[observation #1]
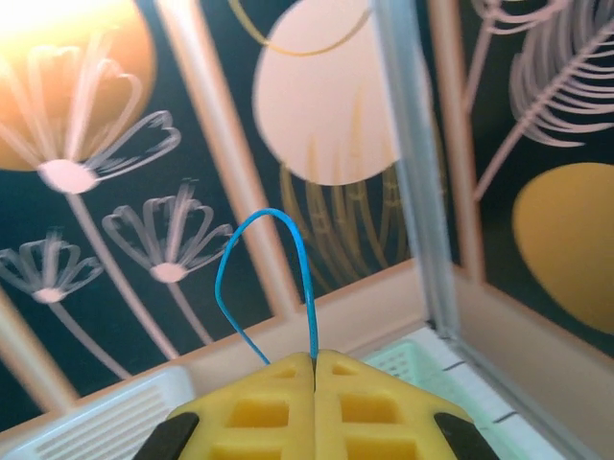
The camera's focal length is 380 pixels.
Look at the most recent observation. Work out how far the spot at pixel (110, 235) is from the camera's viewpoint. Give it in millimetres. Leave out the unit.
485
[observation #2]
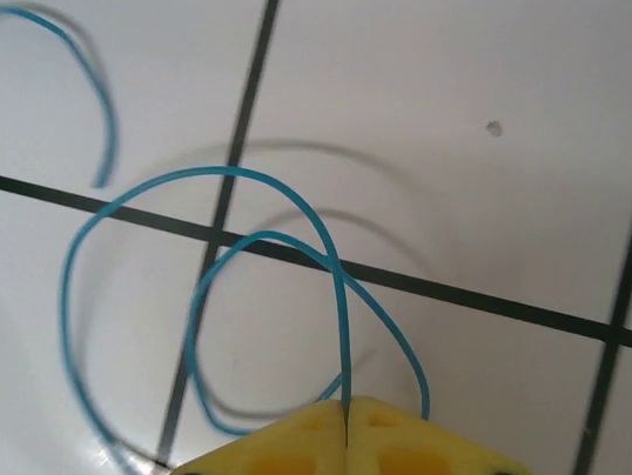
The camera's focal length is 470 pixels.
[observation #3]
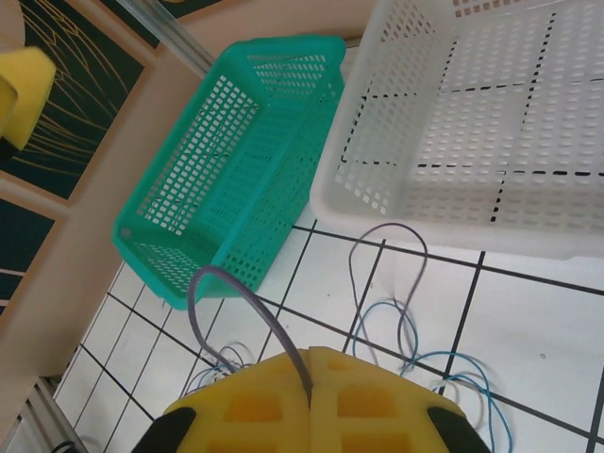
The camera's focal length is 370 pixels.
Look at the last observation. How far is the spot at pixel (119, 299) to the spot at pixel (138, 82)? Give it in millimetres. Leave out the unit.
432
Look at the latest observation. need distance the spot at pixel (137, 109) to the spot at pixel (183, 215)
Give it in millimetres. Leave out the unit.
312
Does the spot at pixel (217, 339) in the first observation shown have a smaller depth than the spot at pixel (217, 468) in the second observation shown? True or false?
false
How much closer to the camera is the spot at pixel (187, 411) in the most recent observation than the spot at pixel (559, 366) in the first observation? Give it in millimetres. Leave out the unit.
384
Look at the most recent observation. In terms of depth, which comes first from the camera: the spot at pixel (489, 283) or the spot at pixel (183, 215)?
spot at pixel (489, 283)
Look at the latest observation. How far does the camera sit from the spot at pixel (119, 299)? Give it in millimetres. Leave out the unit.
655
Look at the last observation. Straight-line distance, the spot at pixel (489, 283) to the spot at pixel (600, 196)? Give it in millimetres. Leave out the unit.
110
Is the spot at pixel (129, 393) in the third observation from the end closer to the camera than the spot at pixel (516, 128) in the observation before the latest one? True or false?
false
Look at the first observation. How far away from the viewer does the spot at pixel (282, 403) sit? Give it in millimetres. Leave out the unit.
70
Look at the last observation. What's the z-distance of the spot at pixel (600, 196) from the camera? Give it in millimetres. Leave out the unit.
297
